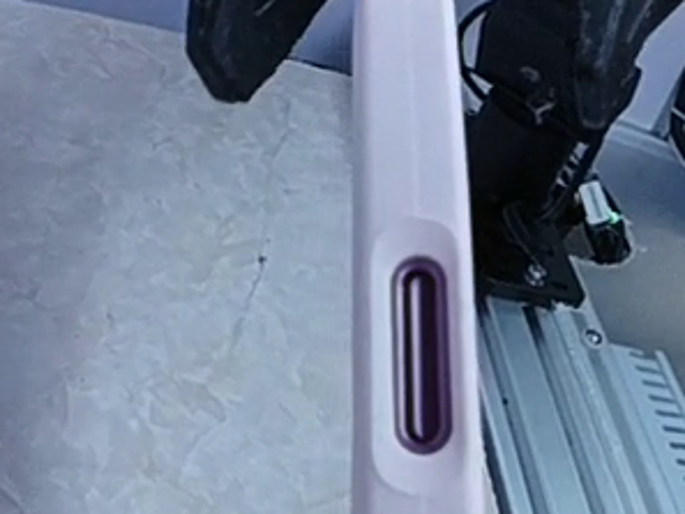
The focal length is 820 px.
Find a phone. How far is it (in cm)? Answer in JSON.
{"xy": [416, 383], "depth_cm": 7.5}
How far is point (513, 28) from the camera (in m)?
0.436
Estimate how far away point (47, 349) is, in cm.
29.6
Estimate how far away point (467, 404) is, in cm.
7.4
